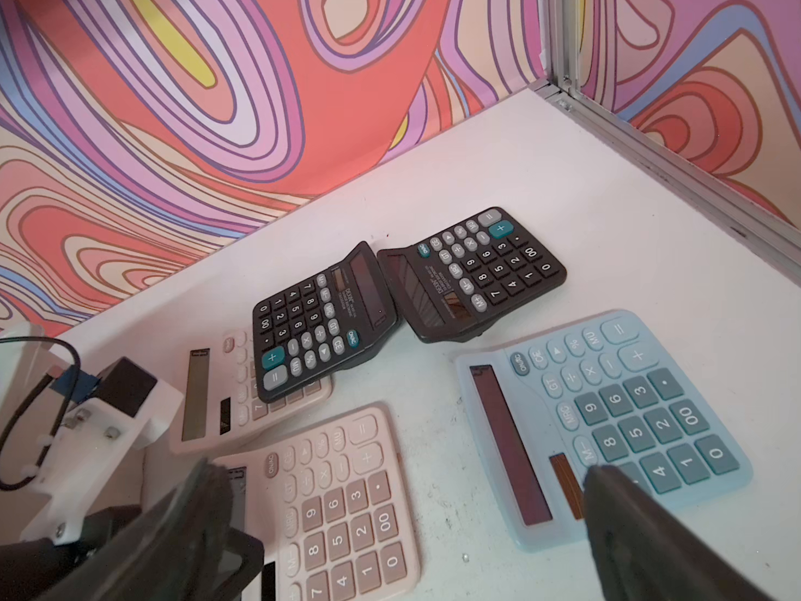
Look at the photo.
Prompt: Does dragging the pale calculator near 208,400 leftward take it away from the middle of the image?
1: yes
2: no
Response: 1

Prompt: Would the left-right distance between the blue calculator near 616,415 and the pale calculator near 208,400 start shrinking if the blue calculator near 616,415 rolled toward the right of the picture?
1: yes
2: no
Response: 2

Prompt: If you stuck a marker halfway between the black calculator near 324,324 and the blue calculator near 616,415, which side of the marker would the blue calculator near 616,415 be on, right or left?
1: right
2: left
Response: 1

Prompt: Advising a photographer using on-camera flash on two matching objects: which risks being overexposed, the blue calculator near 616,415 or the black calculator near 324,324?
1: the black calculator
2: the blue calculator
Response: 2

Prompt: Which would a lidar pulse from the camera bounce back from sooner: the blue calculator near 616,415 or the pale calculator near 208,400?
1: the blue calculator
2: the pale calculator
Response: 1

